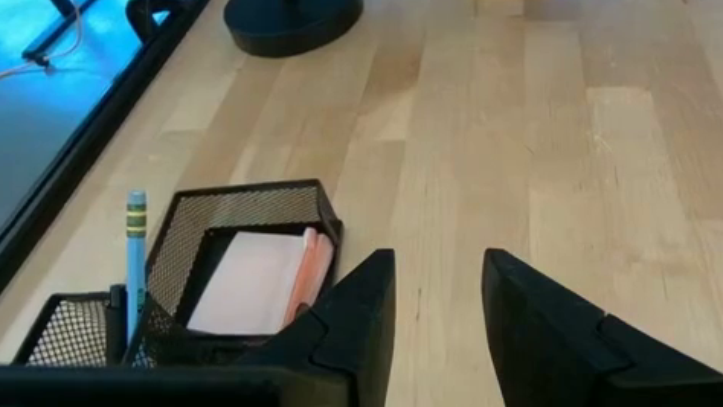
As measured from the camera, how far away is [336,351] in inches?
2.55

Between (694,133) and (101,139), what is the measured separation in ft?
1.640

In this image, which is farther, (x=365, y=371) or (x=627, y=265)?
(x=627, y=265)

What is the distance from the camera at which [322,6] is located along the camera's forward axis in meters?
0.510

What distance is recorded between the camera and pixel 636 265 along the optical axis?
285mm

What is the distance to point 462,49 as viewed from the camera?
45.5cm

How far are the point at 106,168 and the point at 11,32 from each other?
2.940m

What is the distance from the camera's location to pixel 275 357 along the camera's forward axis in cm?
6.3

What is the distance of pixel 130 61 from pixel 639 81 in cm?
49.5

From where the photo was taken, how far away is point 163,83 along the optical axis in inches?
20.60

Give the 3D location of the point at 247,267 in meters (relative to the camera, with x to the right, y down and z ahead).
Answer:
(-0.077, 0.043, 0.343)

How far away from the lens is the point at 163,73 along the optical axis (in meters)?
0.535

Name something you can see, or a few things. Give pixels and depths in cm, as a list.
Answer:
- organizer (191, 284): 34.7 cm

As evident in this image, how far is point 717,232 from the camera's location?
28.6cm

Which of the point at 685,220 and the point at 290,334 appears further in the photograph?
the point at 685,220

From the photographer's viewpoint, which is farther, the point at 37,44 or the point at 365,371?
the point at 37,44

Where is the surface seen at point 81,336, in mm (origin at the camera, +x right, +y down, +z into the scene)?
(-131, 62, 238)

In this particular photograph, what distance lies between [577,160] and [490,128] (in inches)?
2.81
